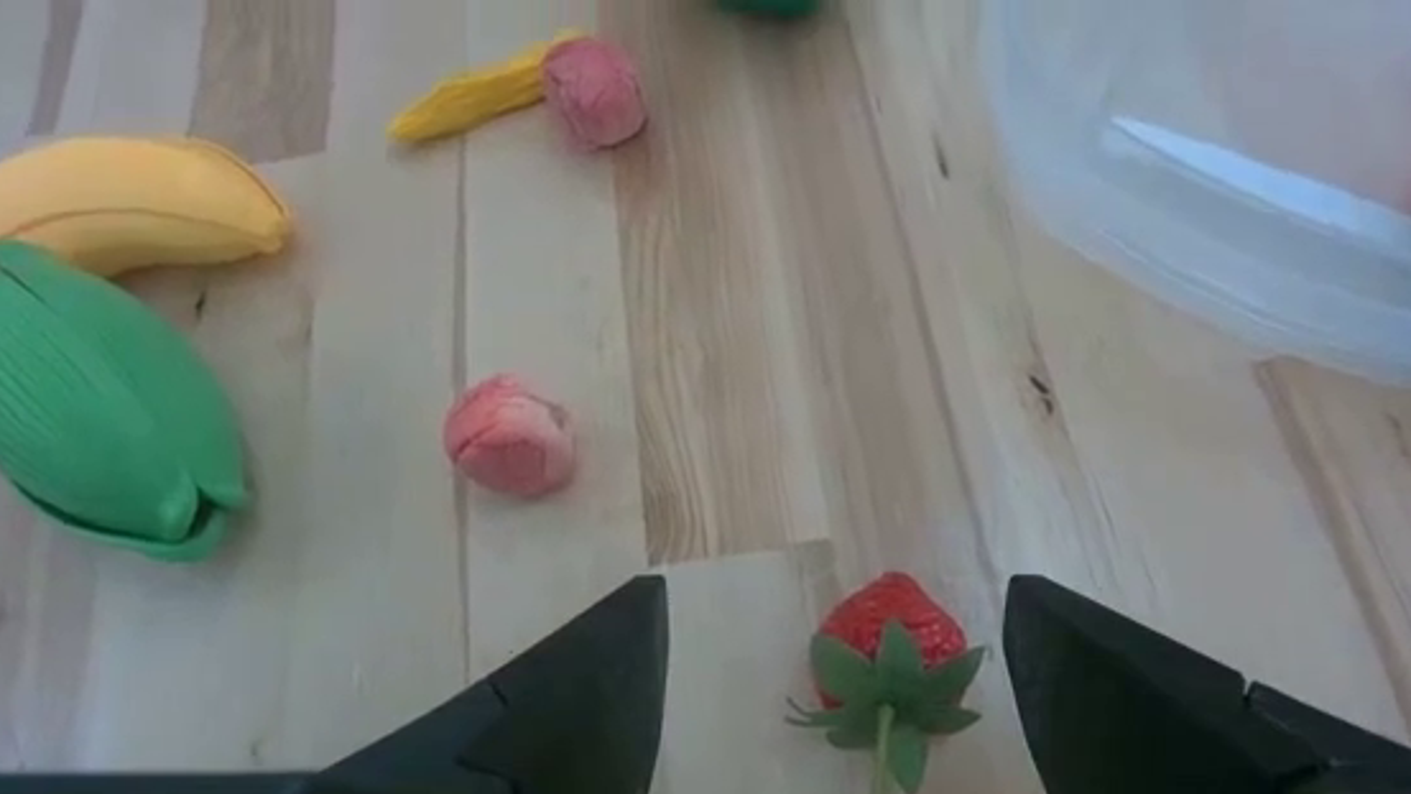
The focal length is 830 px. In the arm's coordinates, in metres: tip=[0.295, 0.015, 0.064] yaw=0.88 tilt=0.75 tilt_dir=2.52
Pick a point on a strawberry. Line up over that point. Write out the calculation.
Strawberry: pixel (896, 662)
Going straight down, the gripper lands at: (835, 670)
Offset right in the picture ~ 0.012 m
Offset up in the picture ~ 0.001 m
Picture right, in the arm's axes = (cos(yaw), sin(yaw)) = (cos(0.88), sin(0.88)) = (0.637, 0.771)
Picture up, in the arm's axes = (-sin(yaw), cos(yaw)) = (-0.771, 0.637)
Move = offset right * picture right + offset up * picture up = 0.012 * (0.637, 0.771) + 0.001 * (-0.771, 0.637) = (0.007, 0.010) m
Target = tip + move = (0.295, 0.015) + (0.007, 0.010) = (0.302, 0.025) m
Length of the move = sqrt(0.007**2 + 0.010**2) = 0.012 m
Lined up before the move (within 0.02 m)? 0.012 < 0.02, so yes
